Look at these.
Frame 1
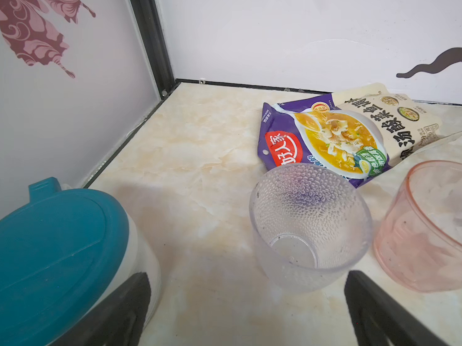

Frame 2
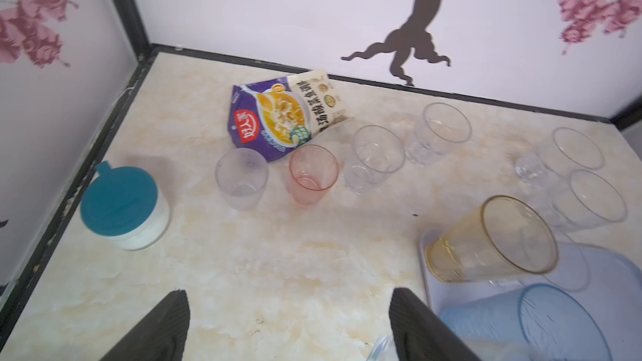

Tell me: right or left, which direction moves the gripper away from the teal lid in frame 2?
right

